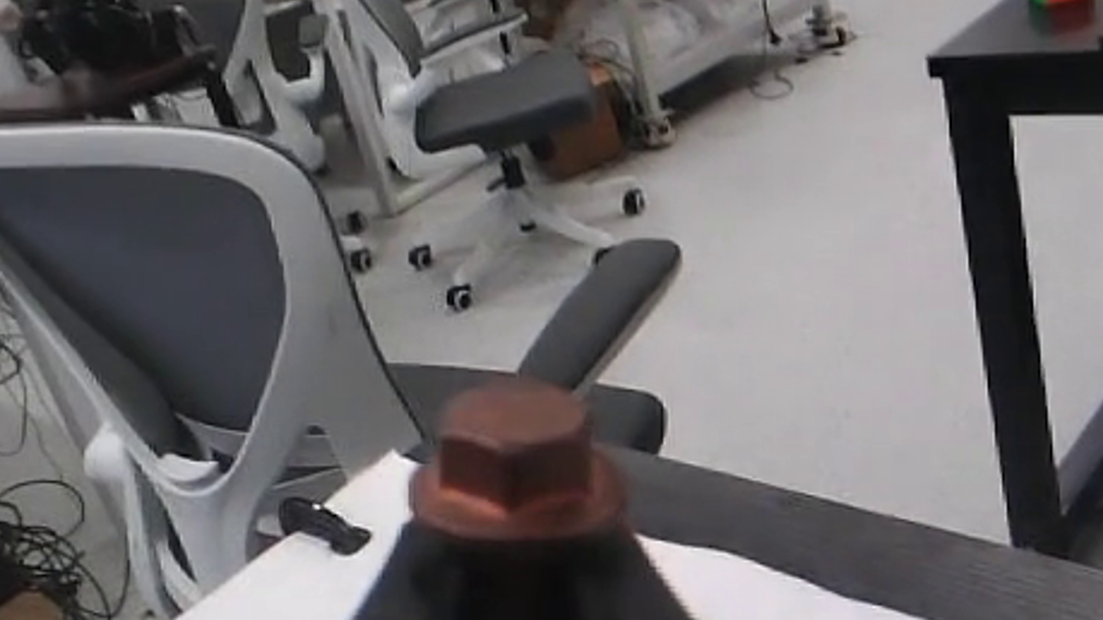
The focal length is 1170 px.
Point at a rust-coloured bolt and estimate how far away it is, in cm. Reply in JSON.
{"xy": [520, 472], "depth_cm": 10.1}
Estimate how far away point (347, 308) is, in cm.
97.8
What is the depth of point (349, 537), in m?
0.722
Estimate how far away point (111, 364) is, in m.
1.225
